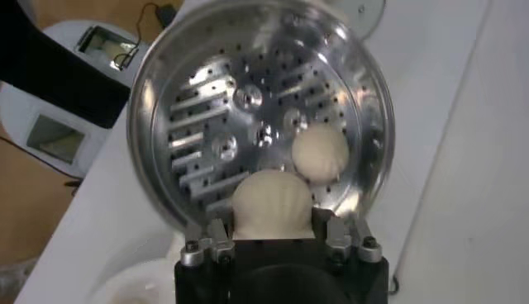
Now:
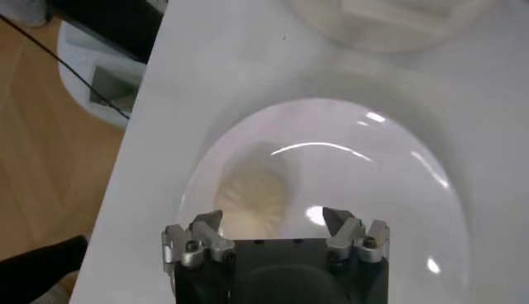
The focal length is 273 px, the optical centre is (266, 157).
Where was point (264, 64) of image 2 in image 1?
hidden
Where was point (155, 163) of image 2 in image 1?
[63, 279]
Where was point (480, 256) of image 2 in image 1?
out of view
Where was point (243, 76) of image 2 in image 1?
[143, 220]
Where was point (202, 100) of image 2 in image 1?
[110, 234]
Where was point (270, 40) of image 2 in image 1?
hidden
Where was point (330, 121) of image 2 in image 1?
hidden
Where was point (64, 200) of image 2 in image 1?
out of view
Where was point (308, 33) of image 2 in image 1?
hidden
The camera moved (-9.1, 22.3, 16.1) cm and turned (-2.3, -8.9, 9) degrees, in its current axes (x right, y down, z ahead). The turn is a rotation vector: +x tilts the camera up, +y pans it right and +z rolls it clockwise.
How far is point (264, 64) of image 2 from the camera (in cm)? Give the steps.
Same point in image 1: hidden, so can't triangulate
Depth by eye ≈ 34.9 cm
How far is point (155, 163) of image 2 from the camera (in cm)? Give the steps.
Same point in image 1: (63, 279)
Lens distortion: small
With the camera's turn undone = (63, 279) rotated by (2.3, 8.9, -9) degrees = (143, 280)
Shift in y = 280 − 163 = 117 px
Pixels from centre = 280 − 157 = 123 px
Depth = (focal length × move down − pixels from centre × move ahead) ÷ shift = (273 × 22.3 − 123 × 16.1) ÷ 117 = (6087.9 − 1980.3) ÷ 117 = 4107.6 ÷ 117 = 35.1 cm
